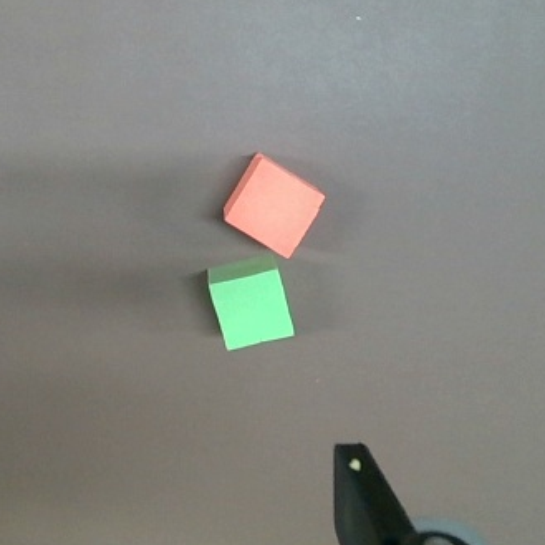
- Compute the x-y correction (tool frame, no approach) needed to point the gripper at the orange block seen at x=272, y=206. (Unit: centimeters) Number only. Positive means right and down.
= [+8.1, -3.1]
- Estimate how far the green cube sits to the left or right of the gripper tips. (Unit: centimeters) Number only. Use signs: + is right.
= +6.1
- What's the range from the camera to the green cube? (Unit: centimeters) Number only.
= 52.9
